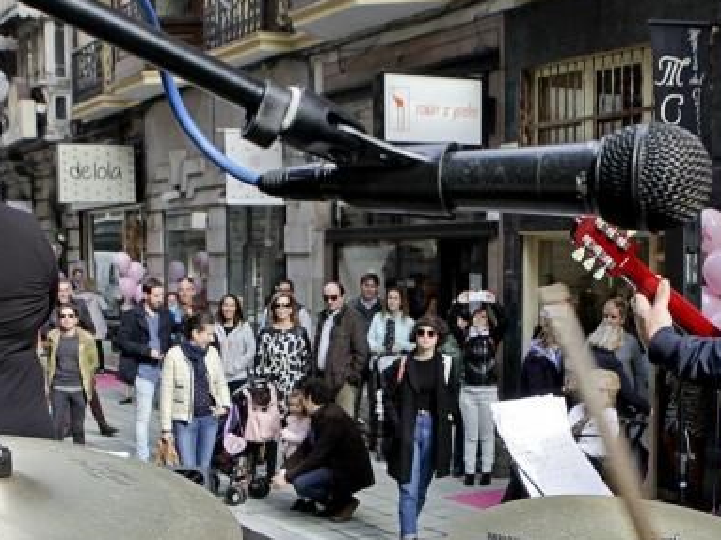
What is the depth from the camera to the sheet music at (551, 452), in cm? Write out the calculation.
Opposite edges: (491, 405), (610, 494)
Real span across the line of sight ~ 44.5 cm
Apparent span = sqrt((610 - 491)**2 + (494 - 405)**2) = 149 px
Focal length ~ 1200 px
Distance from the camera = focal length * real span / apparent span = 1200 * 44.5 / 149 = 358.4 cm
